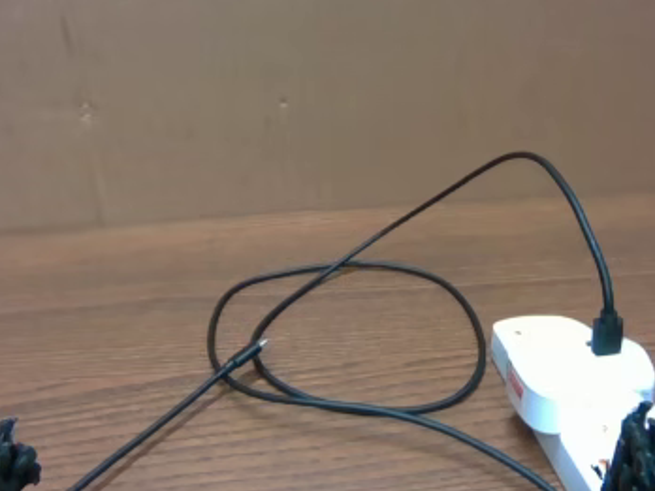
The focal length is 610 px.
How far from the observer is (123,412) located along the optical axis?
0.372m

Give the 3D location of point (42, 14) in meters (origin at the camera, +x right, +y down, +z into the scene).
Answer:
(-0.258, -0.209, 0.539)

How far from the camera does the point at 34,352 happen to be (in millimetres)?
430

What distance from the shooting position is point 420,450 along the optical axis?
33.7 centimetres

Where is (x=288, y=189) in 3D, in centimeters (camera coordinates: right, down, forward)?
(-4.0, -5.8, 62.7)

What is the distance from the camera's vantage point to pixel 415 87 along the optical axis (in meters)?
0.591

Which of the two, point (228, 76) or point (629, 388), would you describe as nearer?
point (629, 388)

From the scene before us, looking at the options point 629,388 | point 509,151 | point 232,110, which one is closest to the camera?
point 629,388

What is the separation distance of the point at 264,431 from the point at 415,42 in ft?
1.278

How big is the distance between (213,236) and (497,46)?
0.327m

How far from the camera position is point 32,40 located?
0.548 meters

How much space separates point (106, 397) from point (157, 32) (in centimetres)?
33.7

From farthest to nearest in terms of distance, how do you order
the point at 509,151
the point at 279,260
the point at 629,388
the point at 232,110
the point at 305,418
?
the point at 509,151 > the point at 232,110 > the point at 279,260 > the point at 305,418 > the point at 629,388

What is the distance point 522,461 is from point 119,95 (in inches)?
18.41

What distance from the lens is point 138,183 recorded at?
613 mm

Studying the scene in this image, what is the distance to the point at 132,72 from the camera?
56.7 cm

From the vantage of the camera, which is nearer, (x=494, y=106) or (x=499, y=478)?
(x=499, y=478)

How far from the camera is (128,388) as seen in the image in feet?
1.286

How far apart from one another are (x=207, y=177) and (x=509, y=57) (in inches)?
12.49

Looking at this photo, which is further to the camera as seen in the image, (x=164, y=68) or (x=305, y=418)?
(x=164, y=68)

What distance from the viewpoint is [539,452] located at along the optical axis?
0.331 meters

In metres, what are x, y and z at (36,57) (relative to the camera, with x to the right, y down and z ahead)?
(-0.270, -0.175, 0.555)

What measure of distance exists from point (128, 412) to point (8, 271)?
0.829 feet
